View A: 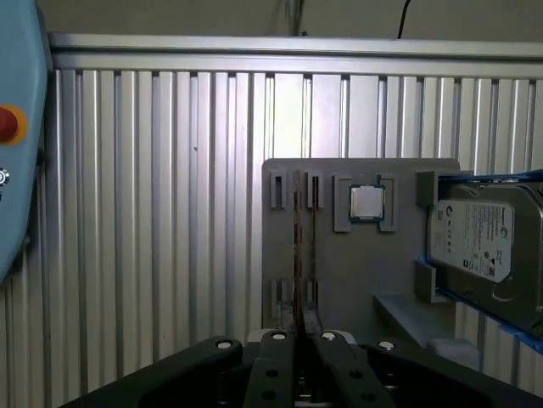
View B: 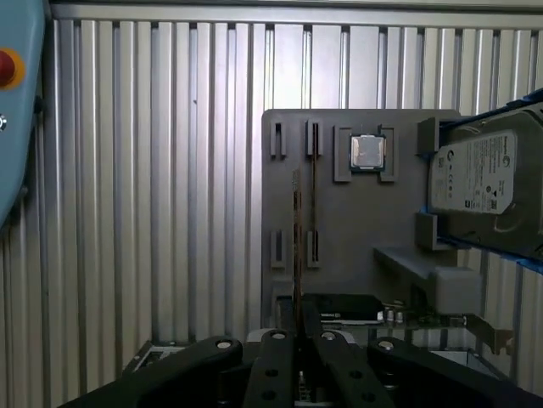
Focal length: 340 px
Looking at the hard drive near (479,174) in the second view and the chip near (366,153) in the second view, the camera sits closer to the hard drive.
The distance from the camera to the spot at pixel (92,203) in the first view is 35.3 cm.
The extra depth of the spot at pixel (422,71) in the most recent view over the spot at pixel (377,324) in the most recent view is 6.4 cm.
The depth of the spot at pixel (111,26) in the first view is 35.1 cm.
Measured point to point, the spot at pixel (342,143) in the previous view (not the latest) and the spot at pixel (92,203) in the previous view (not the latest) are 27.2 cm apart.
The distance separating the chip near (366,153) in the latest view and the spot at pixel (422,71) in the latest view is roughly 10.8 cm.
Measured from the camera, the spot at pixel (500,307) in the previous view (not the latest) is 24.3 cm away.
